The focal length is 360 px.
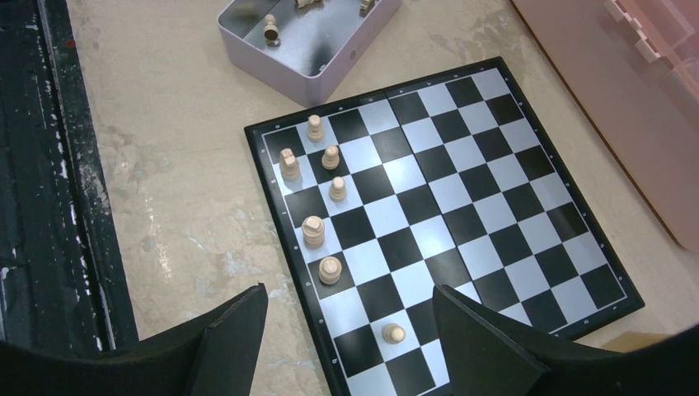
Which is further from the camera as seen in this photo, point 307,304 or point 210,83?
point 210,83

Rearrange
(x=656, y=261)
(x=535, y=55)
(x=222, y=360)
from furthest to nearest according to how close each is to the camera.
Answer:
(x=535, y=55)
(x=656, y=261)
(x=222, y=360)

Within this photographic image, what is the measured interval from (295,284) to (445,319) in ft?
0.630

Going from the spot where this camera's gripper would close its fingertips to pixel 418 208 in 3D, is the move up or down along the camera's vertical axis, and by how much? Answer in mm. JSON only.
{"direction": "up", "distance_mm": 31}

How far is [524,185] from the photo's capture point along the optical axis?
34.1cm

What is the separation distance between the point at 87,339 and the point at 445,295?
11.69 inches

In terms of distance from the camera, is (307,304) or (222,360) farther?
(307,304)

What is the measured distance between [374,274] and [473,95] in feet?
0.694

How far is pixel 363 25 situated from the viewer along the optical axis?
1.137ft

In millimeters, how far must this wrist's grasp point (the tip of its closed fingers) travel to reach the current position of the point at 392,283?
162

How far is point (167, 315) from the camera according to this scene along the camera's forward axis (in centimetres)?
29.4

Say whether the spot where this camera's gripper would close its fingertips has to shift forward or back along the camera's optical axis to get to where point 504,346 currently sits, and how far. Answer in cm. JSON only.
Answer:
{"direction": "back", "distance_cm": 6.7}

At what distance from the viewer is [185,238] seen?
0.314 metres

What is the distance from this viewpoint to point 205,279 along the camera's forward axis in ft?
1.000

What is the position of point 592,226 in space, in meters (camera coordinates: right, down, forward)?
(0.223, 0.023, 0.334)

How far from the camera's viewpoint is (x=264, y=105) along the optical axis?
361 mm

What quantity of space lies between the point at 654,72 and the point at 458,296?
0.317 metres

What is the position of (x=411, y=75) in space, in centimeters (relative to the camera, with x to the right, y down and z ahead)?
(6.1, -13.8, 38.8)

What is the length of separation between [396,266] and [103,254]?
0.252m

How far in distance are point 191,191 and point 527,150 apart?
1.067ft

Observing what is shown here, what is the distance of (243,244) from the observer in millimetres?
317

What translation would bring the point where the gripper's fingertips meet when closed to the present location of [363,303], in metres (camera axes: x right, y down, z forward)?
(0.009, 0.047, 0.148)

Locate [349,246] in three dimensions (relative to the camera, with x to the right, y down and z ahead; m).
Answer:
(-0.005, 0.038, 0.308)

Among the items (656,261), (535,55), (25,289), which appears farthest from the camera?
(535,55)

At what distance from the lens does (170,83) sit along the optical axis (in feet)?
1.181

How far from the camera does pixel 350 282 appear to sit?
299mm
